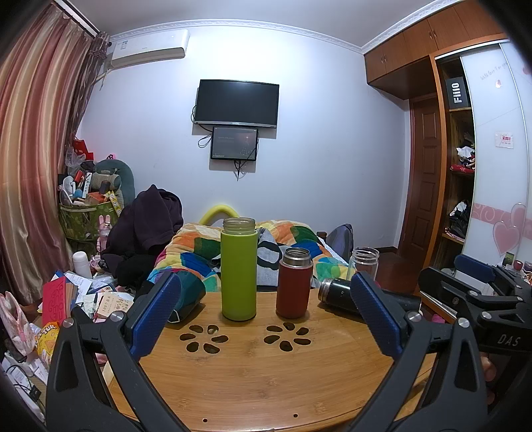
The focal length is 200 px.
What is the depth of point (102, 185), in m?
1.334
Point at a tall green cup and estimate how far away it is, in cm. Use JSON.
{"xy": [239, 269], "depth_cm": 31.9}
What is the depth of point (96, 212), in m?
1.175
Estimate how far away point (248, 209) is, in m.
1.911
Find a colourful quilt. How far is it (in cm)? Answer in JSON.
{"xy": [199, 246], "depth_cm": 86.8}
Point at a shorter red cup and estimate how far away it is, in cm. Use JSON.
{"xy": [294, 282], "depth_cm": 33.3}
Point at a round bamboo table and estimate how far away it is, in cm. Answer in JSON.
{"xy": [259, 376], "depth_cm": 20.7}
